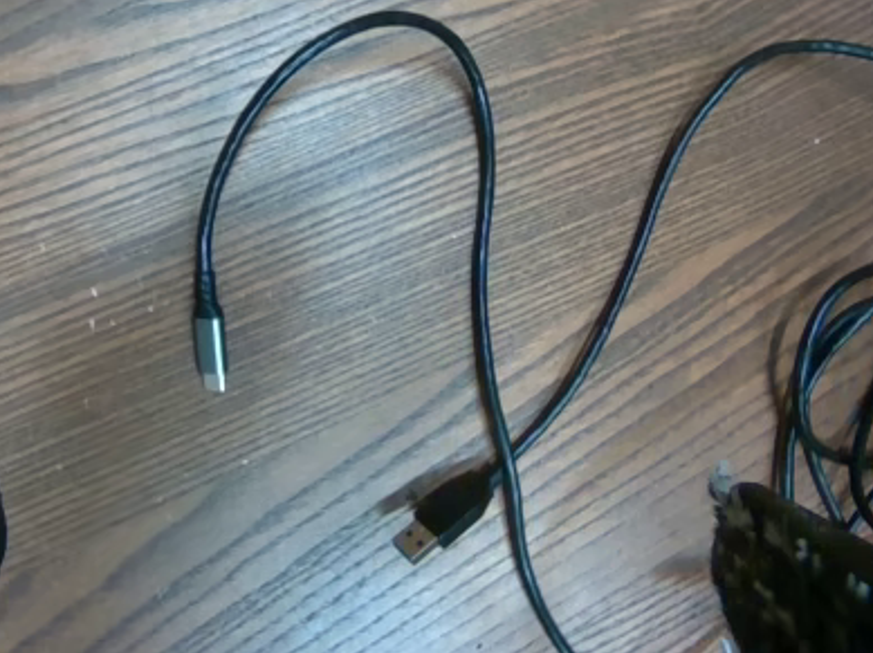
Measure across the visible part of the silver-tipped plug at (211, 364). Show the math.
Actual span ≈ 2.8 cm
Edge pixels: (208, 316), (214, 392)
Span in pixels = √((214 − 208)² + (392 − 316)²) = 76 px
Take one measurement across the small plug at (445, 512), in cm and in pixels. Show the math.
Actual span ≈ 4.4 cm
Edge pixels: (399, 550), (490, 477)
Span in pixels = √((490 − 399)² + (550 − 477)²) = 117 px
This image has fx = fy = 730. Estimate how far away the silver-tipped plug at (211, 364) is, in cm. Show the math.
Distance = focal length × actual span ÷ span in pixels = 730 × 2.8 ÷ 76 = 26.9 cm
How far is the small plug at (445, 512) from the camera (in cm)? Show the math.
Distance = focal length × actual span ÷ span in pixels = 730 × 4.4 ÷ 117 = 27.5 cm
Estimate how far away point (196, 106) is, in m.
0.254
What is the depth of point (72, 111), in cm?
24.8
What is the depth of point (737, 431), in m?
0.297
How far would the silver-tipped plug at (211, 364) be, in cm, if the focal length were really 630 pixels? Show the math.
Distance = focal length × actual span ÷ span in pixels = 630 × 2.8 ÷ 76 = 23.2 cm
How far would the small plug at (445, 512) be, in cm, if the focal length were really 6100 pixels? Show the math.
Distance = focal length × actual span ÷ span in pixels = 6100 × 4.4 ÷ 117 = 229.4 cm
